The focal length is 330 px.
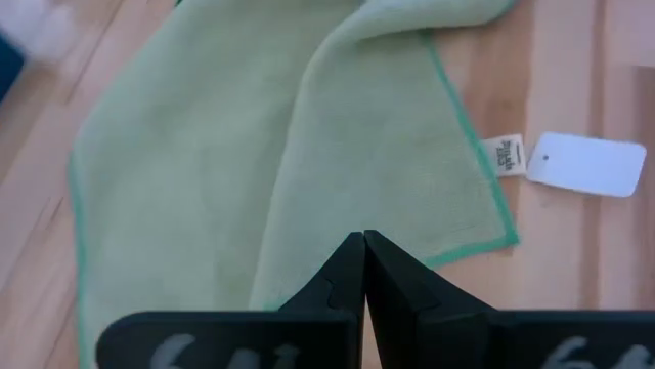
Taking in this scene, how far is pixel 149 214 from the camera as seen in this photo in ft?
0.719

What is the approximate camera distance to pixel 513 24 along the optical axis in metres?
0.231

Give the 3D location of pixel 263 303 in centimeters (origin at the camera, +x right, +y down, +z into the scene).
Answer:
(-3.9, 6.7, 19.1)

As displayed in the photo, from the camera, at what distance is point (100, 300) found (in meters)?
0.205

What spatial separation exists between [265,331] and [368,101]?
20.6cm

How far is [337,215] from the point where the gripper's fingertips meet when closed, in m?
0.094

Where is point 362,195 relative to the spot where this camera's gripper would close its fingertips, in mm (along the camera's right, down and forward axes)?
(10, -15, 96)

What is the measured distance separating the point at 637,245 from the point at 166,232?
27.5 centimetres

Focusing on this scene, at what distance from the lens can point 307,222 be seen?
20.4 cm

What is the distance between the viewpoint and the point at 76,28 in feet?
0.934

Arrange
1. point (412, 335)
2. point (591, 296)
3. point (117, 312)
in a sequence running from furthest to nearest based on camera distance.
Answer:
point (117, 312) → point (591, 296) → point (412, 335)

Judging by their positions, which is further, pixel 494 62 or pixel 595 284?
pixel 494 62

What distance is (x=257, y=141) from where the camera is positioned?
8.90 inches

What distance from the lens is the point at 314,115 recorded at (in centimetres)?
22.7

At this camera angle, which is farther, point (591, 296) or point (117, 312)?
point (117, 312)

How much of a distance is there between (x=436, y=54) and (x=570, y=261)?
15.4cm

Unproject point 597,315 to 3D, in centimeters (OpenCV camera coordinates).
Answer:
(2.8, 1.3, 3.5)

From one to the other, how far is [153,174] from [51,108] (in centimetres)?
11.7

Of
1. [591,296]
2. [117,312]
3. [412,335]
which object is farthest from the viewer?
[117,312]

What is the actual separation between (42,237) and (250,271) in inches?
6.01

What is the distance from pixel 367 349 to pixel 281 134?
0.467 ft

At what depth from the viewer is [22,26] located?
0.966 ft

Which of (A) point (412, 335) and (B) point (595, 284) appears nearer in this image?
(A) point (412, 335)

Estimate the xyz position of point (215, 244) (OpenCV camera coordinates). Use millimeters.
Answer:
(-72, 35, 207)

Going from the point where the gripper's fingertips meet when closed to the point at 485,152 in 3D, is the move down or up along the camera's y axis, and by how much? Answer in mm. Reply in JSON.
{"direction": "up", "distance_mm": 41}

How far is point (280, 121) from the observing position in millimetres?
229

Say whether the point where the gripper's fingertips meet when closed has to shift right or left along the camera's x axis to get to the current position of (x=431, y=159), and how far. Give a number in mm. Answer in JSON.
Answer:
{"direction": "right", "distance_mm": 53}
